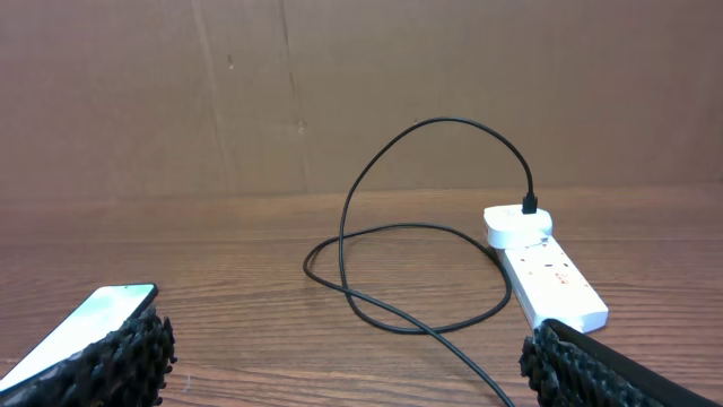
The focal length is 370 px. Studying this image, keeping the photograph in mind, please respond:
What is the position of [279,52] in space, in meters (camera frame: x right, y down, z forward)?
(-0.122, -0.232, 0.567)

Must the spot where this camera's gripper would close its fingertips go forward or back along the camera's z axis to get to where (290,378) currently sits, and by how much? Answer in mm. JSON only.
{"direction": "forward", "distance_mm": 208}

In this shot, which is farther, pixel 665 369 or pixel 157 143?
pixel 157 143

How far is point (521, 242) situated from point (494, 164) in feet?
0.773

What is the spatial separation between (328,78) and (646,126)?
48.6 cm

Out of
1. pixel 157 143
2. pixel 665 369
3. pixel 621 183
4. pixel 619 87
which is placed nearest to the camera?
pixel 665 369

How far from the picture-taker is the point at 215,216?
1.964 feet

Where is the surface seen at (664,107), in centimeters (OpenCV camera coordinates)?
(44.7, -13.7, 53.0)

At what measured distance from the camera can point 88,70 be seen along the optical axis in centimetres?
61.6

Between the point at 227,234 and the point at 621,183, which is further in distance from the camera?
the point at 621,183

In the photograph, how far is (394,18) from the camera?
1.733 feet

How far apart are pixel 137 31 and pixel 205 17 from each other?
12.0 cm

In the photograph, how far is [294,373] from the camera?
306 mm

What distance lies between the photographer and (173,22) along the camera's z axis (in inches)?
22.33

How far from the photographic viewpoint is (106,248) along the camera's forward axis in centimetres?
53.4

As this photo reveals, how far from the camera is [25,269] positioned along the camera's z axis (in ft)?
1.630

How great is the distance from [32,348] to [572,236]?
607 millimetres

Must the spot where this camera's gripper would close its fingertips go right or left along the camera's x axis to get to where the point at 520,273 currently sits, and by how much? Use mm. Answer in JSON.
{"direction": "right", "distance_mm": 160}

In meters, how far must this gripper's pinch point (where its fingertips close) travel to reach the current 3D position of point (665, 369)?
0.314

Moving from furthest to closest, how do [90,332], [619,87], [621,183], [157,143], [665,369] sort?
[157,143] > [621,183] > [619,87] > [90,332] > [665,369]

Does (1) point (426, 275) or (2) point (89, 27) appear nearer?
(1) point (426, 275)

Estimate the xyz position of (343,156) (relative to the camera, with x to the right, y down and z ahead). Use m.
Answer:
(-0.024, -0.077, 0.623)

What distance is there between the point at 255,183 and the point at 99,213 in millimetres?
285

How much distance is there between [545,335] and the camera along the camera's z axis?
9.1 cm

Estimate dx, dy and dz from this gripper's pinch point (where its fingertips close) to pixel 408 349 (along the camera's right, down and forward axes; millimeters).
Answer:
(44, 94, 224)

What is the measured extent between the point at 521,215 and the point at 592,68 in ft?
0.934

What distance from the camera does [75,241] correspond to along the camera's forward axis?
56.2 centimetres
